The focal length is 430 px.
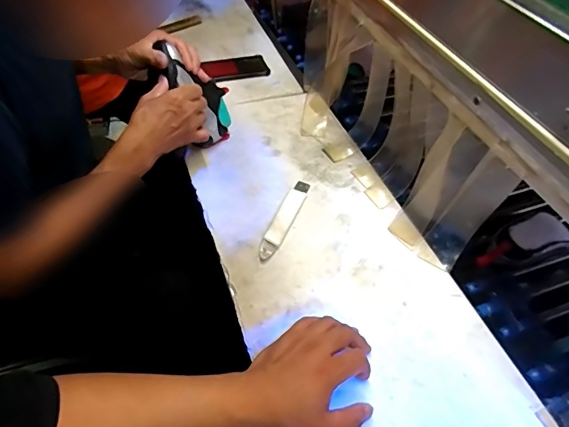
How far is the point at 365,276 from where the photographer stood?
0.588 metres

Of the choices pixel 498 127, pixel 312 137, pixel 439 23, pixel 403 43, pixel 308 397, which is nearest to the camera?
pixel 308 397

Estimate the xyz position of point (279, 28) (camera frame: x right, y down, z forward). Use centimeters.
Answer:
(-1.3, -49.2, 115.0)

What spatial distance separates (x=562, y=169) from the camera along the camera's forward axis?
1.322 feet

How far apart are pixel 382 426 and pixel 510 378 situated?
168 mm

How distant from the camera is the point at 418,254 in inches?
24.34

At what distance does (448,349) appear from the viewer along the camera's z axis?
52.2 cm

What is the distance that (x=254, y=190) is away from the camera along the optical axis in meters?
0.696

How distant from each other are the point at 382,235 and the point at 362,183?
0.109 m

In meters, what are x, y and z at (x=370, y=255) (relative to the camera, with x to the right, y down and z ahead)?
(0.123, 0.060, 0.613)

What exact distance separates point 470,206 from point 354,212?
0.576 feet

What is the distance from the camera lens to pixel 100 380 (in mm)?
418

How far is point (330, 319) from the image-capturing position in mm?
496

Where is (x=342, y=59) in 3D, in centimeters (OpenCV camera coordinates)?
(10.1, -26.6, 74.4)

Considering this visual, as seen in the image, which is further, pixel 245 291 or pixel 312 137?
pixel 312 137

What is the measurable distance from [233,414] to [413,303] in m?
0.273

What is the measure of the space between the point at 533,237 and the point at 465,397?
0.293m

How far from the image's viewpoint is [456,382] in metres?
0.496

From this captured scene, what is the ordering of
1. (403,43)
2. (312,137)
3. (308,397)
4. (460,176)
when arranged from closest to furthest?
(308,397) → (460,176) → (403,43) → (312,137)

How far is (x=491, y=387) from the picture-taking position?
49.2 cm

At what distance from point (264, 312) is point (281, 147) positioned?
0.331 meters

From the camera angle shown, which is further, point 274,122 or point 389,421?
point 274,122

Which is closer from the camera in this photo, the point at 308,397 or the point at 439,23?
the point at 308,397
